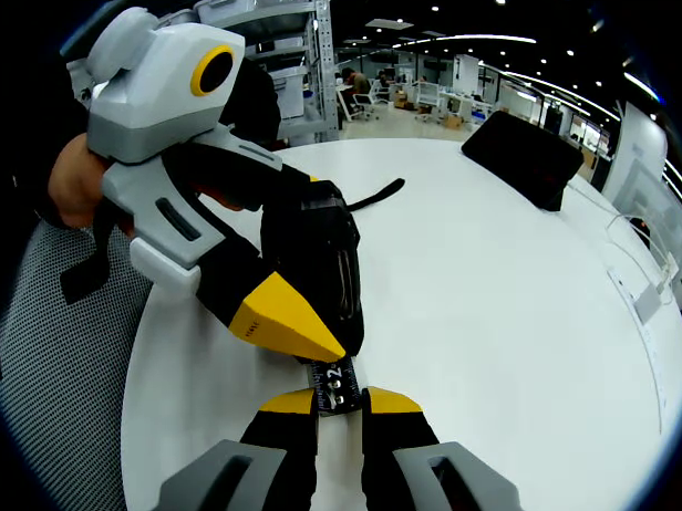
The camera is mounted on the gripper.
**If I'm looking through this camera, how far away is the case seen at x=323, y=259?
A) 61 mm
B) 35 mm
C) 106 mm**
C

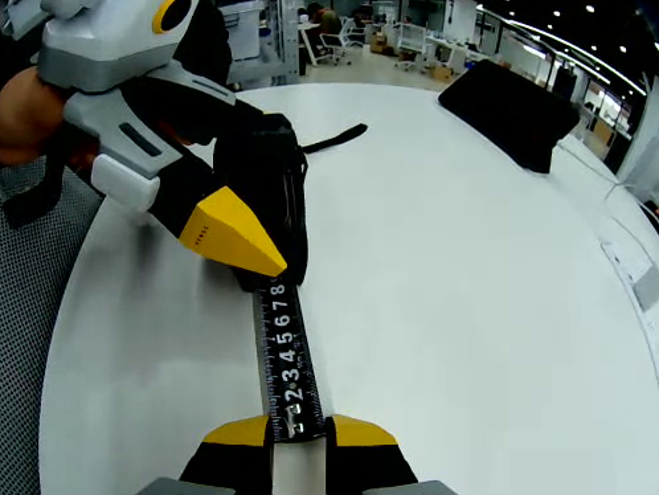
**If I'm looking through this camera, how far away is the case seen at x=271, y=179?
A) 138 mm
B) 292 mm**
A

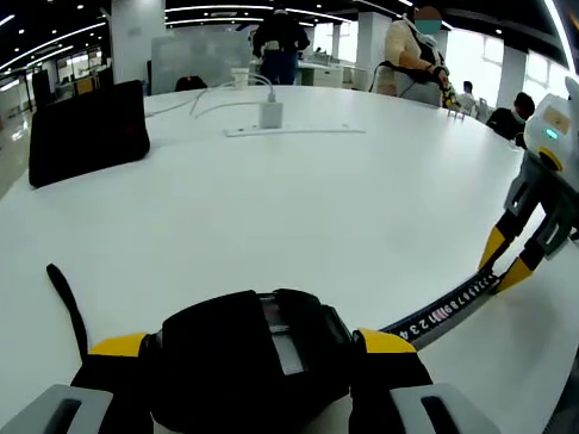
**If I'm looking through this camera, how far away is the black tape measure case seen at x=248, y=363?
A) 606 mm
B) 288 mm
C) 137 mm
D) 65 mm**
D

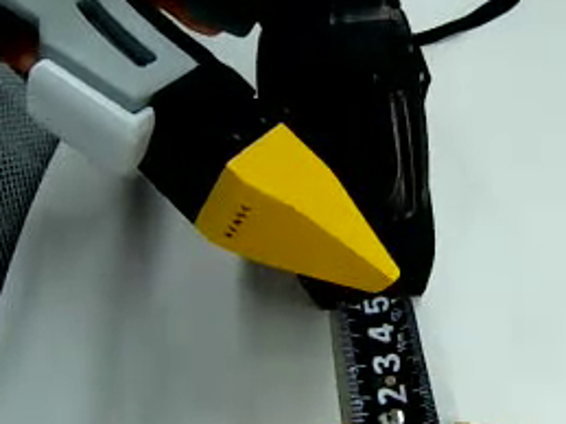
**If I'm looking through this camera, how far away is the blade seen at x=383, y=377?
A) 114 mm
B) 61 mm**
A

